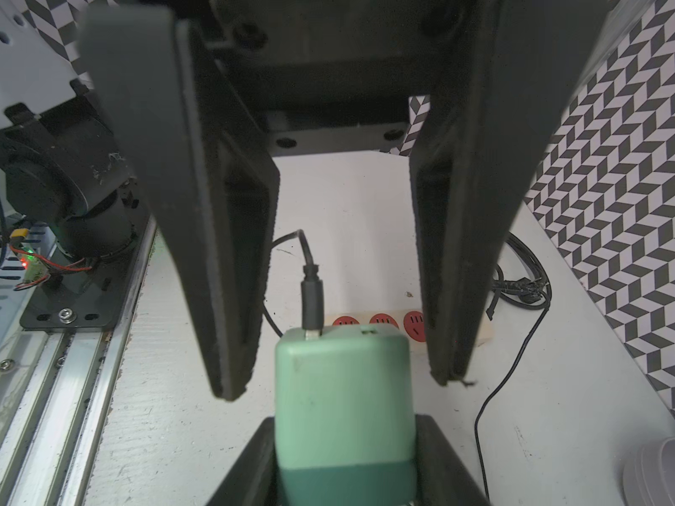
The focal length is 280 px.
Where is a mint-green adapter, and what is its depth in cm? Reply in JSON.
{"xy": [344, 401], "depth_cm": 7.4}
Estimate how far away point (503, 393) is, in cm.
35.3
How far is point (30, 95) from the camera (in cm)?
17.9
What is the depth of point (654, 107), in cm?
45.5
